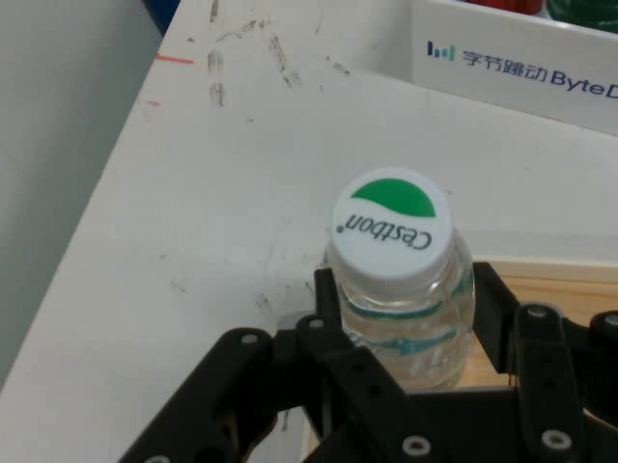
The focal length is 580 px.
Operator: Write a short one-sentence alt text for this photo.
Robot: A black robotic gripper holds a clear capped bottle above a white table, seen from overhead.
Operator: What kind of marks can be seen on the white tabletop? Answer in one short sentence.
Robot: The white surface has dark scuffs and smudges, along with a couple of small red marks.
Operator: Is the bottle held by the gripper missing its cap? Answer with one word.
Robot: No
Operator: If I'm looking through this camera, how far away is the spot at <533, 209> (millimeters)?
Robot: 349 mm
